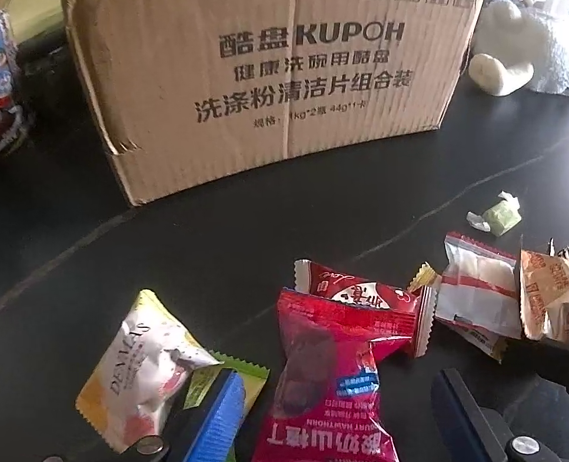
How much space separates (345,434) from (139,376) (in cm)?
8.0

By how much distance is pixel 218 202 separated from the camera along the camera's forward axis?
21.2 centimetres

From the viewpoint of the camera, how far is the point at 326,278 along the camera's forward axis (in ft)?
0.515

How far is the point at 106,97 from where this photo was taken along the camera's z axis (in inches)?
5.92

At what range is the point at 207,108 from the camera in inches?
7.08

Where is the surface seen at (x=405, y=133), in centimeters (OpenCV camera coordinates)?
(8.7, -7.4, 25.2)

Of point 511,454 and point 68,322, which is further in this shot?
point 68,322

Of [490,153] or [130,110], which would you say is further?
[490,153]

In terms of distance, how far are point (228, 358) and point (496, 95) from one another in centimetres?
35.5

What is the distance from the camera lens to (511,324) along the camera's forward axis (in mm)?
137

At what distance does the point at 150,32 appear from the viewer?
0.136m

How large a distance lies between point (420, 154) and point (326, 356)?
0.575ft

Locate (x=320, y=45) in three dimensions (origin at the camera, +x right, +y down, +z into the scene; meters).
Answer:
(0.016, -0.099, 0.173)

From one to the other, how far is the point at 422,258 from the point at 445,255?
15mm

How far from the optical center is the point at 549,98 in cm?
33.7

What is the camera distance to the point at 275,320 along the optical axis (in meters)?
0.162

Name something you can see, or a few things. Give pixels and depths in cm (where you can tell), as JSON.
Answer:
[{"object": "open cardboard box", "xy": [284, 47], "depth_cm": 16.8}, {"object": "small green packet", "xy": [249, 374]}, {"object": "pink hawthorn packet", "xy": [331, 395], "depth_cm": 11.4}, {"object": "red packet", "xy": [366, 295], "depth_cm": 14.7}]

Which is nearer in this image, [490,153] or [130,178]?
[130,178]
